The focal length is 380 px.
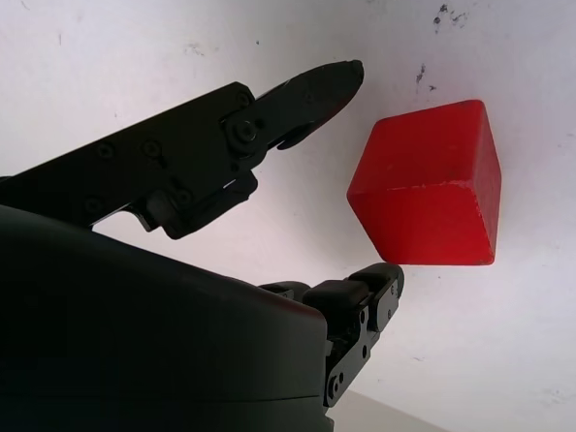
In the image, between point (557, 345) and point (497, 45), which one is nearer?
point (497, 45)

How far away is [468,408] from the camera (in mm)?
398

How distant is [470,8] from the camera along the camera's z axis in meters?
0.143

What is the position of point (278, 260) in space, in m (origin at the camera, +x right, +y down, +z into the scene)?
(-0.008, 0.039, 0.339)

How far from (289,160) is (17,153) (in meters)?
0.336

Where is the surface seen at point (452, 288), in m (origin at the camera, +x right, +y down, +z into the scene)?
(0.113, 0.049, 0.258)

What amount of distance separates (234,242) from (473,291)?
0.654 ft

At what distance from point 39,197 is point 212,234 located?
28.5cm

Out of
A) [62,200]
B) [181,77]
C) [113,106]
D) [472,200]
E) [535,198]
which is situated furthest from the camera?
[113,106]

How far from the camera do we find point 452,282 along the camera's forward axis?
25.4 centimetres

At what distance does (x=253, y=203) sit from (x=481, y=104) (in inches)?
6.94

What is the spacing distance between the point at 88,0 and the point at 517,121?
23.8 cm

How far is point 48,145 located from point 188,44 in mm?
237

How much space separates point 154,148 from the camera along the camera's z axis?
0.080 m

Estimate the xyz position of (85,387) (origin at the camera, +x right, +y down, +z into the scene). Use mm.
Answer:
(-28, 24, 53)

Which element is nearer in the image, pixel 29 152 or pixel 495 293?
pixel 495 293

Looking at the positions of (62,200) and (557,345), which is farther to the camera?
(557,345)

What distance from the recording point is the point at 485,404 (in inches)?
14.78

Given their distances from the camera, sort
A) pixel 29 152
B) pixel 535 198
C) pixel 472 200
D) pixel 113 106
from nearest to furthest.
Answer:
pixel 472 200
pixel 535 198
pixel 113 106
pixel 29 152

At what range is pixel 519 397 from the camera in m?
0.337

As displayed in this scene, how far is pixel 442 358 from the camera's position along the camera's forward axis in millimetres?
338

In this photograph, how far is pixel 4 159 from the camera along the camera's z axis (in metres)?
0.433

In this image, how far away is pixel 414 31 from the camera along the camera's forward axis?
158 millimetres
